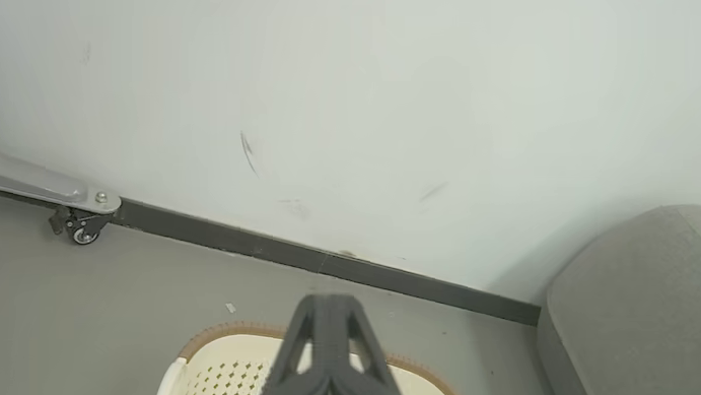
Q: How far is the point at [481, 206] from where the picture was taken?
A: 28.4 inches
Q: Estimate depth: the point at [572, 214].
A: 29.0 inches
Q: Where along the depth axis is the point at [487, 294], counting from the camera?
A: 32.9 inches
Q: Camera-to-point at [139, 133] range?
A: 24.8 inches
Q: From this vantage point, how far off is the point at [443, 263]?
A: 31.1 inches
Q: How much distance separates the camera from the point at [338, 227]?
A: 29.1 inches
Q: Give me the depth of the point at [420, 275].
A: 31.6 inches
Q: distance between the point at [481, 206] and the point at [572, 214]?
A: 5.4 inches
